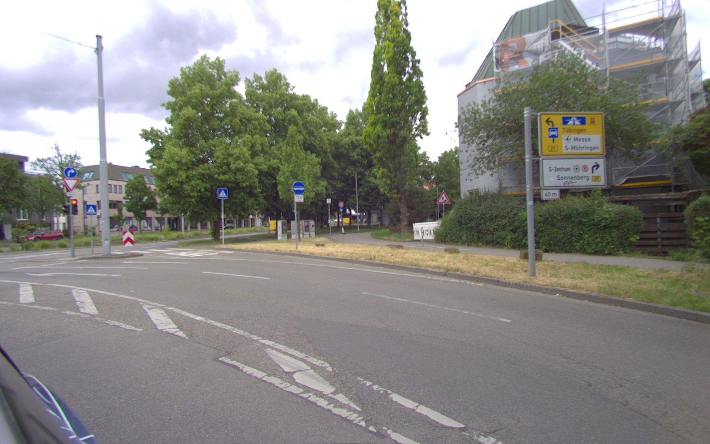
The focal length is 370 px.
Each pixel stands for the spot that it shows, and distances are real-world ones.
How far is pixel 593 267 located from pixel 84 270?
1673cm

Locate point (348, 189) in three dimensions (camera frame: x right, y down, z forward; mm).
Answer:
(-130, -3375, 41323)

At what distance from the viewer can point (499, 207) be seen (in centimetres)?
1682

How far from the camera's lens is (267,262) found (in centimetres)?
1363

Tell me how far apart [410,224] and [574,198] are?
1332 centimetres

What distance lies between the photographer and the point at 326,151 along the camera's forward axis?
1493 inches

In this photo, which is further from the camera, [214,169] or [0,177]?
[0,177]

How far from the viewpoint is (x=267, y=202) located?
105 ft

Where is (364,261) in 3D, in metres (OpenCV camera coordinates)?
(0.51, 1.30, 12.34)

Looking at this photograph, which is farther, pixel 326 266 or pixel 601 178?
pixel 326 266

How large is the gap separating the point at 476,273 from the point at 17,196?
6351 cm

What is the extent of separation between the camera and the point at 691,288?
255 inches

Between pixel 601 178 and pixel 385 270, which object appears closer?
pixel 601 178

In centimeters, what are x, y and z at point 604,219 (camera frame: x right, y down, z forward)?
(910, -4, 1314)

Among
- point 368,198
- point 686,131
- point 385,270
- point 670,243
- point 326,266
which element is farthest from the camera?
point 368,198

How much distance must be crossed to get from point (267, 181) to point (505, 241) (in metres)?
19.3

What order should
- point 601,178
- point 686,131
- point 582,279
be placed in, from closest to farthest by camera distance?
1. point 582,279
2. point 601,178
3. point 686,131

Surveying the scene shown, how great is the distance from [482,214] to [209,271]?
40.5 feet

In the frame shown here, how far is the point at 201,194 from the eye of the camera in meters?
26.0

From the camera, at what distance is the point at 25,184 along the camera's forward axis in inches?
2016

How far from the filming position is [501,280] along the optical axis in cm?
833

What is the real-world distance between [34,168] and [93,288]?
164ft

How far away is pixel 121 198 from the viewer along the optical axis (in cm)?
7933
